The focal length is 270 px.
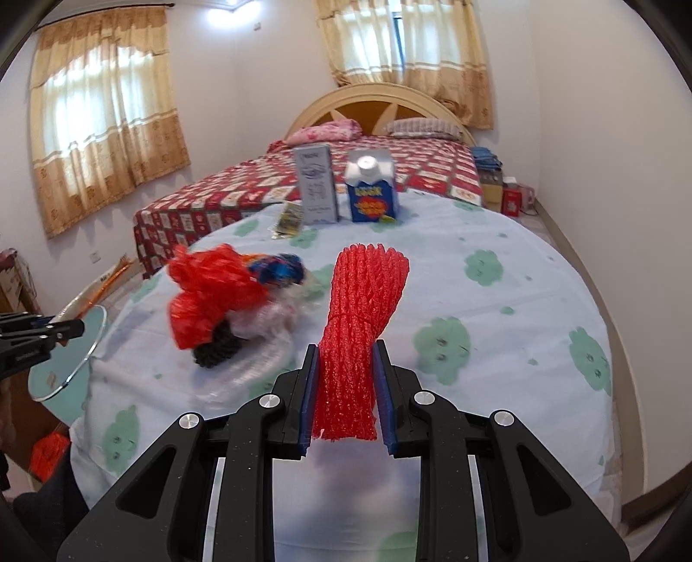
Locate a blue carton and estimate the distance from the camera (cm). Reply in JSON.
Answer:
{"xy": [374, 192], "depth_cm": 38.6}

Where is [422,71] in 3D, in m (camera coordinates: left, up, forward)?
(-0.725, 1.913, 1.764)

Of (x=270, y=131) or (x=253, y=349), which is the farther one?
(x=270, y=131)

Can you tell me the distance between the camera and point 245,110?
257.4cm

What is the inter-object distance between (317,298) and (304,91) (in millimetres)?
2885

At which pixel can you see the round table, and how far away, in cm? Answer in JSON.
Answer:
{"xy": [497, 302], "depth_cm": 21.5}

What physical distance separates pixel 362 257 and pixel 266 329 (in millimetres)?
96

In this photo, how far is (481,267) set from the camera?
26.4 centimetres

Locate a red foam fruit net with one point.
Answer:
(358, 327)

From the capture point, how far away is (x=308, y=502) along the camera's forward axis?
0.337 feet

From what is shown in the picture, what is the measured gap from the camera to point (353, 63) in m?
1.941

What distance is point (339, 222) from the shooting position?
0.428 m

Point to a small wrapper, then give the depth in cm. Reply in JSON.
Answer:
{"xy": [290, 220], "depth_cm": 42.3}

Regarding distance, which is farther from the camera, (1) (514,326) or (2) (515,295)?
(2) (515,295)

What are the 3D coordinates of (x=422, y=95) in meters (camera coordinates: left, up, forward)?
(-0.716, 1.677, 1.870)

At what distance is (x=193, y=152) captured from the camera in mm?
2149

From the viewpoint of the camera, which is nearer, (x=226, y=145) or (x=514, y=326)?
(x=514, y=326)

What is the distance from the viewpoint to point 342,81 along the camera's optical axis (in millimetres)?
2066

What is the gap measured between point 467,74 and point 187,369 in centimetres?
262.3

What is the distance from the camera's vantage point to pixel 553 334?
6.56 inches

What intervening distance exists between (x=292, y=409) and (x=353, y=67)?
2862mm

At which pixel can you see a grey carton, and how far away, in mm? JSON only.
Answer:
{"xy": [317, 190], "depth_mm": 404}
